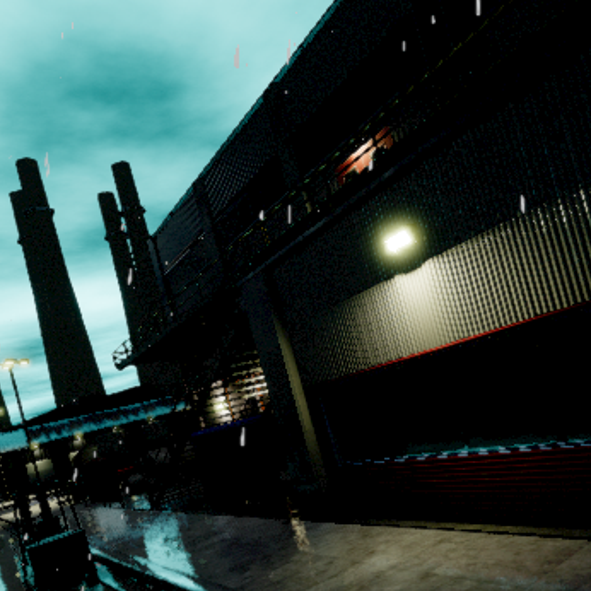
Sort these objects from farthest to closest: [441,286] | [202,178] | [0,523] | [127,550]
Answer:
[0,523], [202,178], [127,550], [441,286]

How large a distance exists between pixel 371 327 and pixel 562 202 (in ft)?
11.4

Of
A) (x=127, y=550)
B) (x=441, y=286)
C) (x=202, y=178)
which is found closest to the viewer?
(x=441, y=286)

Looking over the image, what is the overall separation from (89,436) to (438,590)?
72.5 m

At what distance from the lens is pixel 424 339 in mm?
7823

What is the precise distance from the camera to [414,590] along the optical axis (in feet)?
17.2

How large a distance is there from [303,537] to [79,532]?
466 centimetres

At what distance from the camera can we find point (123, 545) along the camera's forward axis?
40.6ft

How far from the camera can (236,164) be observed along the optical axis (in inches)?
1072

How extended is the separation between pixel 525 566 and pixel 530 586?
522mm

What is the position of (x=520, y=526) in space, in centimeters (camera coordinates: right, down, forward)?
(294, 302, 664)

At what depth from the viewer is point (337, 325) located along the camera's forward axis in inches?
371

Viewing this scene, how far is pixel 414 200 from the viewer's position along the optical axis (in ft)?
25.6

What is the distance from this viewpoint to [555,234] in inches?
242

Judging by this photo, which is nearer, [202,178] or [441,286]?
[441,286]

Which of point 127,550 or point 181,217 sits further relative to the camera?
point 181,217

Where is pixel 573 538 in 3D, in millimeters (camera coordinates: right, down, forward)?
(3229, 2817, 5850)

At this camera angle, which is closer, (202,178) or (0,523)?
(202,178)

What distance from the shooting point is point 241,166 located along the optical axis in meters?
26.9

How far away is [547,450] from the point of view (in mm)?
6315

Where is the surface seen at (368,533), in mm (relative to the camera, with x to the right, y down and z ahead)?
(1111, 3645, 7833)

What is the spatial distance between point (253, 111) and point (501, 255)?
2051cm

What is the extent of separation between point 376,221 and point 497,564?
5.07 meters
